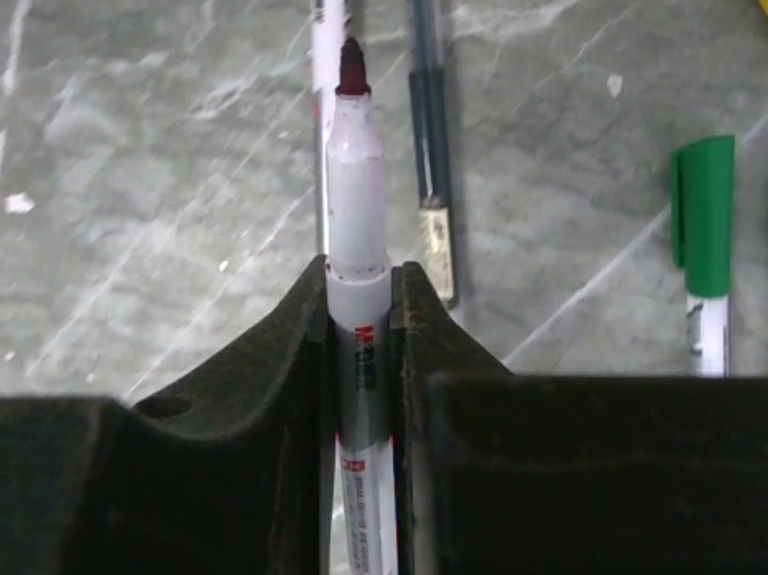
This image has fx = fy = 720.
need width of the green cap seen at [703, 160]
Use millimetres. Roughly is fine.
=> 14
What is the true length of the green cap seen at [703, 160], not its size in pixels? Use millimetres. Roughly is fine.
=> 40
Tell me the distance from the viewpoint to the green cap seen at [703, 160]. Use millimetres. Roughly is fine.
=> 174
